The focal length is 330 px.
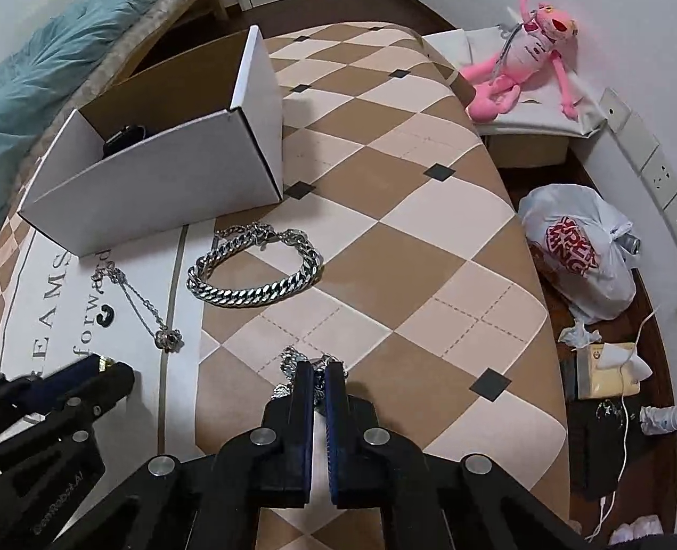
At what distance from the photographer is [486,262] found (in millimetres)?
154

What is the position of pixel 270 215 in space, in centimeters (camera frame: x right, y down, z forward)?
(-4.0, -3.5, 18.8)

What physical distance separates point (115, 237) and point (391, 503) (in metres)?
0.231

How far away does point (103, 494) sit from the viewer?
0.121 metres

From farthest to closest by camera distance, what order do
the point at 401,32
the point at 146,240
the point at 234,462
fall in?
the point at 401,32
the point at 146,240
the point at 234,462

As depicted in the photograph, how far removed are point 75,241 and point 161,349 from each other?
0.121 metres

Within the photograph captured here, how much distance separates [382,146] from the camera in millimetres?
200

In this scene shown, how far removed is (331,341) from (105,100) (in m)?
0.272

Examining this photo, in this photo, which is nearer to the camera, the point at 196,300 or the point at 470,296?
the point at 470,296

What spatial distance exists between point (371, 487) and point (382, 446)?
0.036ft

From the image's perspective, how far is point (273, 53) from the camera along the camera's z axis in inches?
11.59

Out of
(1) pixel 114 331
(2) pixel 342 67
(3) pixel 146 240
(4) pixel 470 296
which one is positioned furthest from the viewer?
(2) pixel 342 67

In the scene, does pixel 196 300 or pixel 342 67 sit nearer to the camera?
pixel 196 300

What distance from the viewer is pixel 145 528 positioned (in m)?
0.038

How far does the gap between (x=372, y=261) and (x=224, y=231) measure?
0.090 m

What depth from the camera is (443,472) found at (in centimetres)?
6.4

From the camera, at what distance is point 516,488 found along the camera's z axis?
0.051 meters

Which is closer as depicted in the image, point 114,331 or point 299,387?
point 299,387

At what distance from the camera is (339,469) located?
6.5 cm

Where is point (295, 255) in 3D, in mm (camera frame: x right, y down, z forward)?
(-22, -10, 173)

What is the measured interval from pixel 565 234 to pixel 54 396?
634 millimetres

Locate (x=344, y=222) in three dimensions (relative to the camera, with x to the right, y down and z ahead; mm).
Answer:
(4, -29, 177)

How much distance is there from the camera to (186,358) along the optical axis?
0.155 m
